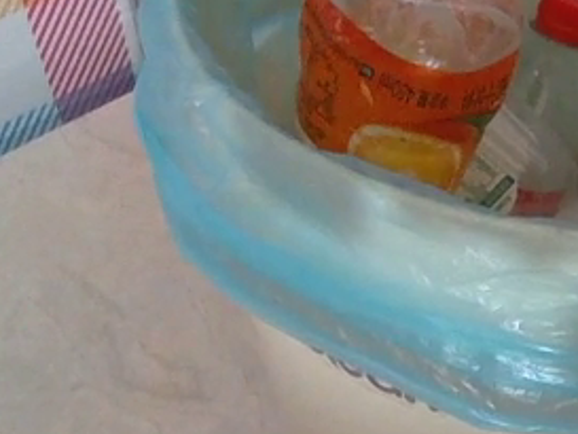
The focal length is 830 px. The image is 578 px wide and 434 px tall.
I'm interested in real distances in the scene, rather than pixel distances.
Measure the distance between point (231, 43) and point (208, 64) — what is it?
7.6cm

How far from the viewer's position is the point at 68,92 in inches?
32.94

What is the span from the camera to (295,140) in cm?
19.2

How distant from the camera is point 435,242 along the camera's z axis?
17.4cm

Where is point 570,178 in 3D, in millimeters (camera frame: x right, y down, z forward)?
(145, -20, 420)

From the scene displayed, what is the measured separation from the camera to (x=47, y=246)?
2.102 ft

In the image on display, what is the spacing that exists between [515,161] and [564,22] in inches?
2.53

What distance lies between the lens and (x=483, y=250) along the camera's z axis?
0.169m

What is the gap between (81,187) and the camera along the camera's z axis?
0.694 meters

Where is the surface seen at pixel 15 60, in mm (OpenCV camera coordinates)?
(-233, -132, 785)

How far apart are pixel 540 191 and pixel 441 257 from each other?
9.56 inches

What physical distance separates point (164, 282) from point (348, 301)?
1.364ft

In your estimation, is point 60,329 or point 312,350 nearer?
point 312,350

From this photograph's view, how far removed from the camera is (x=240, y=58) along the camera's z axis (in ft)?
1.003

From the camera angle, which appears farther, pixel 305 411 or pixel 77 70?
pixel 77 70

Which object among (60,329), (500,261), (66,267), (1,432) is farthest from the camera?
(66,267)

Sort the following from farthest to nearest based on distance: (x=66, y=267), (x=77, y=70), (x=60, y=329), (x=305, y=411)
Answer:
(x=77, y=70) → (x=66, y=267) → (x=60, y=329) → (x=305, y=411)

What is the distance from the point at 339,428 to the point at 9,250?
1.432ft

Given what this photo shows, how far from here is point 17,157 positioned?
0.731 m

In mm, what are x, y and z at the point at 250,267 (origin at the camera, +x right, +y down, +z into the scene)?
(-9, 13, 218)

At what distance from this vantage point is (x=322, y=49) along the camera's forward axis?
0.807 feet

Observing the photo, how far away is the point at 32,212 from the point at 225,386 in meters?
0.240

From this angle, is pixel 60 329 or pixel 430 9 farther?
pixel 60 329
